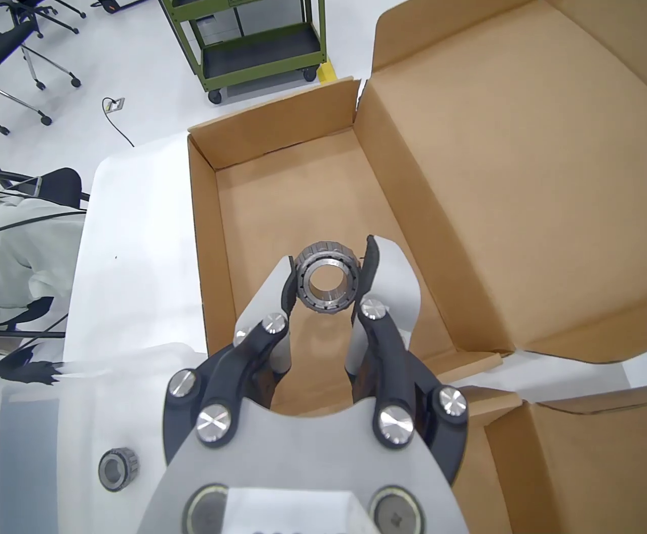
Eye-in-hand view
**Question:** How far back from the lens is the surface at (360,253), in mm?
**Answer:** Close to 259 millimetres.

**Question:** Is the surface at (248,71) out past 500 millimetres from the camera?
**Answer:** yep

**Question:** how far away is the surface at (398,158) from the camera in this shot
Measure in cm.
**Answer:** Maybe 23.4 centimetres.

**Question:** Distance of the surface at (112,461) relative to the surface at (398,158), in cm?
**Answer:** Looks like 40.8 centimetres.

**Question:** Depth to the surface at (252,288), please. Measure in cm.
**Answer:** Close to 26.2 centimetres.

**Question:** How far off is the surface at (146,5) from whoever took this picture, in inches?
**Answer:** Estimated at 66.7 inches.

